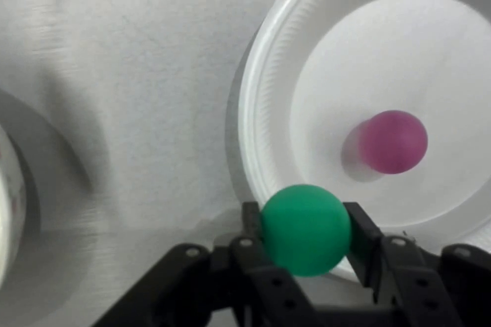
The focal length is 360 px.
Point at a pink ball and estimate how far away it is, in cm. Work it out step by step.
Location: (393, 142)
Endpoints: (356, 142), (427, 142)
Apparent size = 427 - 356 = 71 px
Physical size ~ 4.2 cm
Depth = focal length * physical size / apparent size = 360 * 4.2 / 71 = 21.3 cm
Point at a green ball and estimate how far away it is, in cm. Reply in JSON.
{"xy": [305, 237], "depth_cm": 14.3}
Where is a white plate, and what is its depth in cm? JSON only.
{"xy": [255, 133], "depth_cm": 21.8}
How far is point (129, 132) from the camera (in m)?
0.24
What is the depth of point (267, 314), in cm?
8.6
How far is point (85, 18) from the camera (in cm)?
22.0
